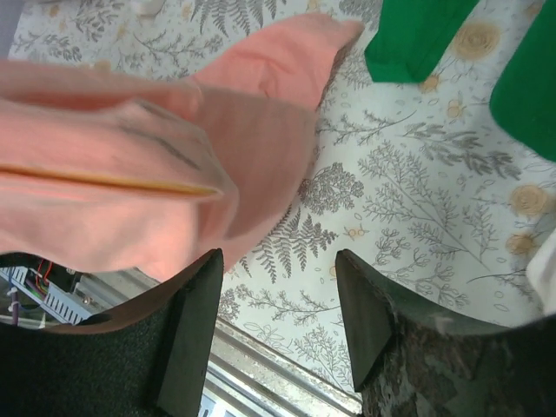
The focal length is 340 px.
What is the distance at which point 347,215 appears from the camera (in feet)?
1.167

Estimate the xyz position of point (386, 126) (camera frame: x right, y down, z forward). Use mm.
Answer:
(108, -88, 348)

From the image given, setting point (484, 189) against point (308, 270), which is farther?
point (308, 270)

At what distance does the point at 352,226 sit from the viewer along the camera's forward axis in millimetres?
353

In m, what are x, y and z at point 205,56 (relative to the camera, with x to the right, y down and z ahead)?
(-0.099, -0.204, 0.442)

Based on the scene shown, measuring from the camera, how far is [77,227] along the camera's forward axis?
167mm

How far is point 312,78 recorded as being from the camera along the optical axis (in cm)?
37.0

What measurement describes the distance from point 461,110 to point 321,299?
23.2 centimetres

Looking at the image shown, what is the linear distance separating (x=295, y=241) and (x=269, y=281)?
54 mm

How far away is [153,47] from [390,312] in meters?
0.514

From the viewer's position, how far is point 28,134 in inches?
3.90

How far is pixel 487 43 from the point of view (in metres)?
0.319

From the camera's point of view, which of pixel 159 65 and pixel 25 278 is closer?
pixel 159 65

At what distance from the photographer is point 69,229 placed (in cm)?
16.7

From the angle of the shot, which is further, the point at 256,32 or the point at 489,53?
the point at 256,32

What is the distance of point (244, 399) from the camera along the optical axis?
0.381 metres

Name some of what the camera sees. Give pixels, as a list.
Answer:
- t-shirt (129, 208)

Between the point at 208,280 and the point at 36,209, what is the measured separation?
9.5cm
